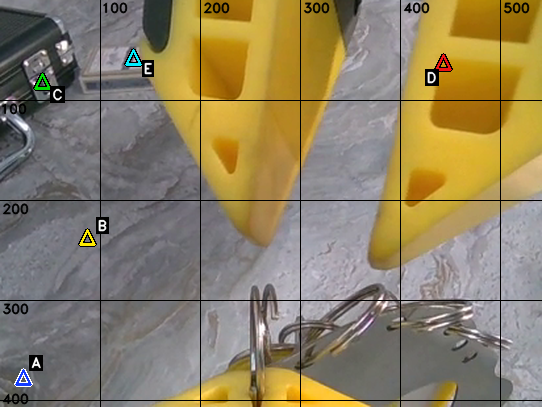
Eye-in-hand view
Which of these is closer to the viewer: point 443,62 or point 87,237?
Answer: point 443,62
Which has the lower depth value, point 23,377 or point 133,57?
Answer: point 23,377
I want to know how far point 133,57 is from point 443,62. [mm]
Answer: ~450 mm
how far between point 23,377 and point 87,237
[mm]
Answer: ~101 mm
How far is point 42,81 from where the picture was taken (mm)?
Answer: ~431 mm
